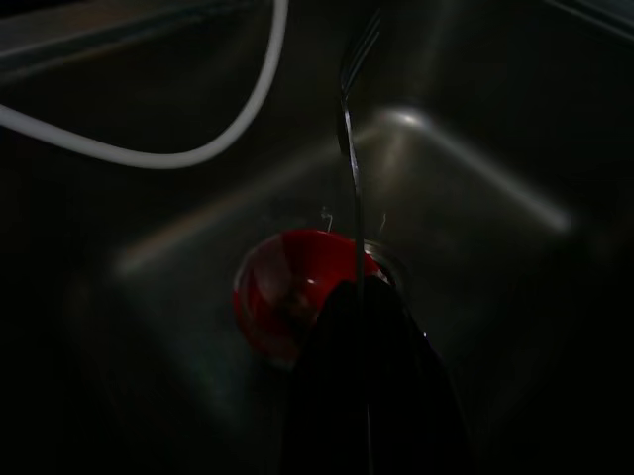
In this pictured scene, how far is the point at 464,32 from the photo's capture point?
0.43 metres

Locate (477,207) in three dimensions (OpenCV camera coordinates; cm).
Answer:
(18.3, -3.3, 47.3)

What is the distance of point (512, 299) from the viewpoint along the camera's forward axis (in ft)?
1.34

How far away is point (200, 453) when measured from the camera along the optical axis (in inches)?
11.32

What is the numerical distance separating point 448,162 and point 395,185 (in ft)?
0.26

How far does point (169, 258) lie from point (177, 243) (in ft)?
0.05

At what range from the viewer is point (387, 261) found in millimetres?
423

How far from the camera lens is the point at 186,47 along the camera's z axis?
29.1 centimetres

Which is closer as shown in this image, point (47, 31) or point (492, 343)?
point (47, 31)

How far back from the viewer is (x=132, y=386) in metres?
0.30

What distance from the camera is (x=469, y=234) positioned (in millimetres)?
454

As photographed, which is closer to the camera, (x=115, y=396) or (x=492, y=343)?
(x=115, y=396)

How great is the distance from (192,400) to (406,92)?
404mm

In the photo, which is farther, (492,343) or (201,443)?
(492,343)

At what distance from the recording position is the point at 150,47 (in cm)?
27.3

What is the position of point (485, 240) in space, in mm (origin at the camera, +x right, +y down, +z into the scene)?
(183, 6, 450)

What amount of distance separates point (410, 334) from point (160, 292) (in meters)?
0.32
